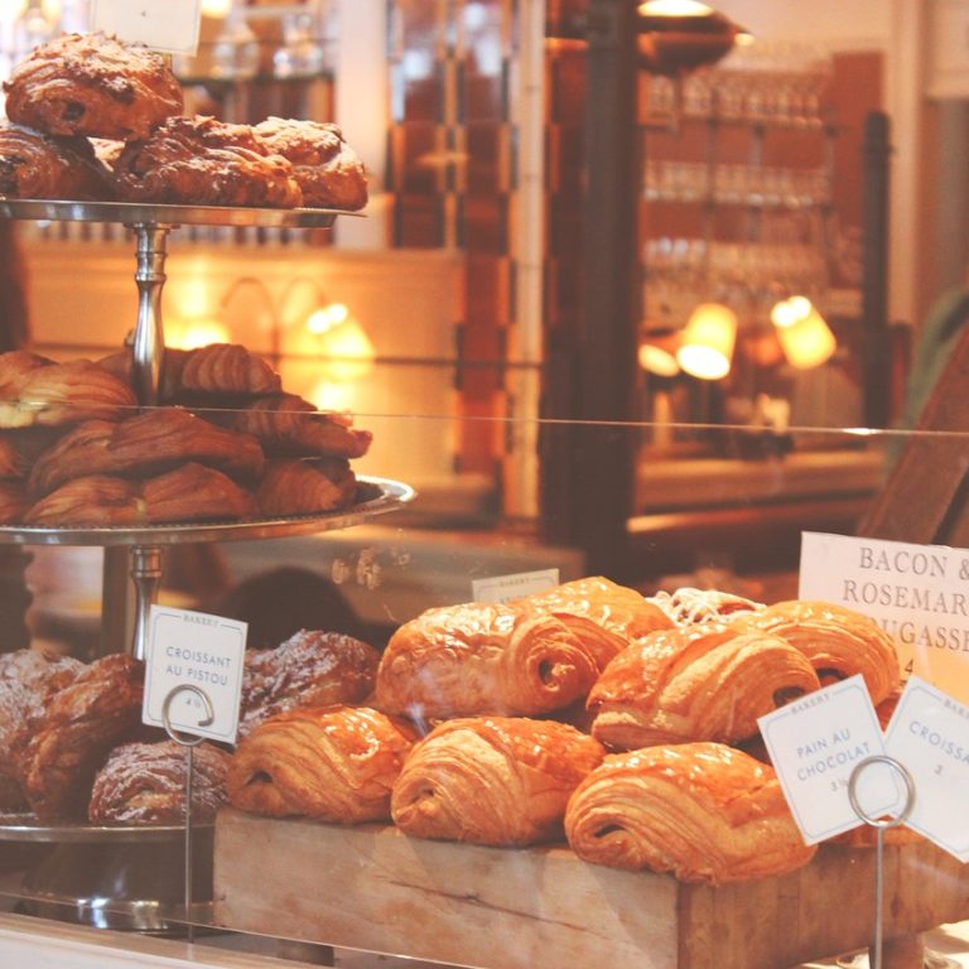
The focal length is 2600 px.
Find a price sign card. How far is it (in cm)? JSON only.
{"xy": [830, 758], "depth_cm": 125.7}
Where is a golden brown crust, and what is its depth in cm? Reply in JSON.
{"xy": [687, 814], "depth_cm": 124.7}
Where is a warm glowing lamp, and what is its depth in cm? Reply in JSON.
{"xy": [708, 342], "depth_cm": 399.4}
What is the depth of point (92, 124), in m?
1.710
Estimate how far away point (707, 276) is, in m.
4.005
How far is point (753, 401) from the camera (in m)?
4.008
